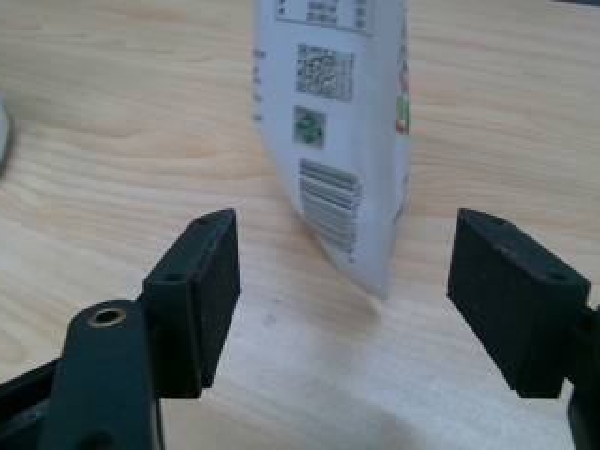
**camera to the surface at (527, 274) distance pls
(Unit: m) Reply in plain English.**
Looks like 0.071 metres.

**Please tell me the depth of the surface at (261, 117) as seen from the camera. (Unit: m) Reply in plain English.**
It's roughly 0.147 metres from the lens.

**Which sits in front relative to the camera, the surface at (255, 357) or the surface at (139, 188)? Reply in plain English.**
That would be the surface at (255, 357).

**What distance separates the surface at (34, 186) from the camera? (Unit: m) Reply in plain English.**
Its depth is about 0.206 metres.

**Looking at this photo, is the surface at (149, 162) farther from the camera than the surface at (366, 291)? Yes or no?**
yes

